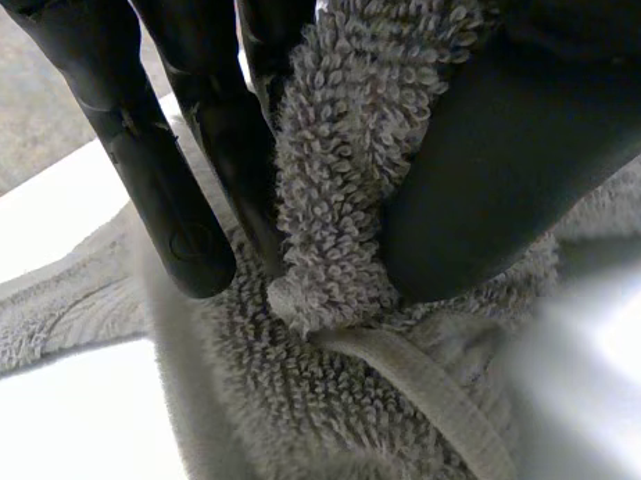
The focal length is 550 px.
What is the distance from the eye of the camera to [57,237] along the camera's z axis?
1.595ft

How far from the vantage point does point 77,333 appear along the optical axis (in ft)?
1.07

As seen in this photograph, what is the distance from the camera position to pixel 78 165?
1.937 feet

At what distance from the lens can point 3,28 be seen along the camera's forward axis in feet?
1.86

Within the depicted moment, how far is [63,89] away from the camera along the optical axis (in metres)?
0.60

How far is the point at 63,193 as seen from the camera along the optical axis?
551mm

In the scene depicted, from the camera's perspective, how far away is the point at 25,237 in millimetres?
508

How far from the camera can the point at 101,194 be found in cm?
52.0

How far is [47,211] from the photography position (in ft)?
1.75
